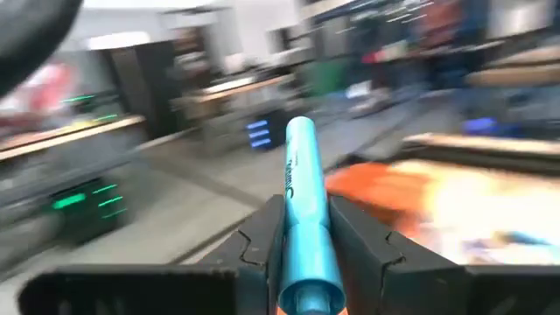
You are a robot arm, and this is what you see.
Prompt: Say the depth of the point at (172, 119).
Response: Approx. 409 cm

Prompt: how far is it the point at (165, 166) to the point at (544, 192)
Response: Approx. 396 cm

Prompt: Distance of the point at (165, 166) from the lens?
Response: Approx. 387 cm

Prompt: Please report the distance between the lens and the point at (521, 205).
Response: Approx. 44 cm

